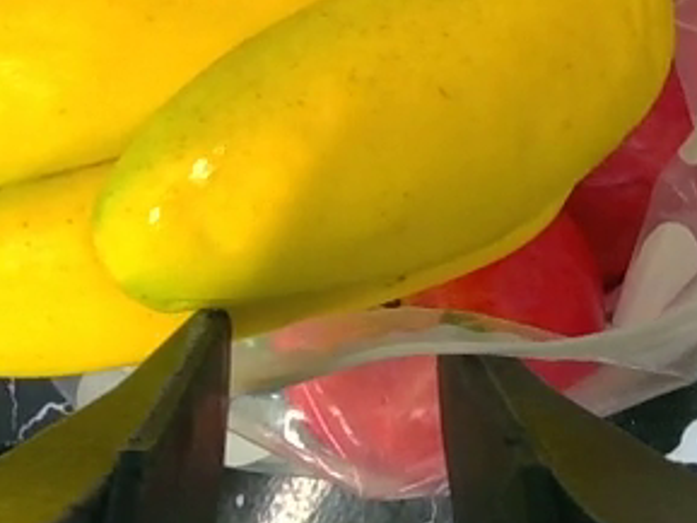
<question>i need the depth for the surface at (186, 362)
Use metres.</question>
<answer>It's 0.119 metres away.</answer>
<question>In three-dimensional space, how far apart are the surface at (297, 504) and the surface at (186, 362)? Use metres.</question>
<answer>0.247 metres</answer>
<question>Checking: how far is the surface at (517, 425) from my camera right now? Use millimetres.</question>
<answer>Somewhere near 97 millimetres.</answer>
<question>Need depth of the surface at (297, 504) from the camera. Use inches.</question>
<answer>Maybe 13.9 inches.</answer>
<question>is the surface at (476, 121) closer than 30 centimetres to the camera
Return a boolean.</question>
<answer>true</answer>
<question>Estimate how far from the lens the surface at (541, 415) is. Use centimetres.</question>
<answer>10.0 centimetres, roughly.</answer>
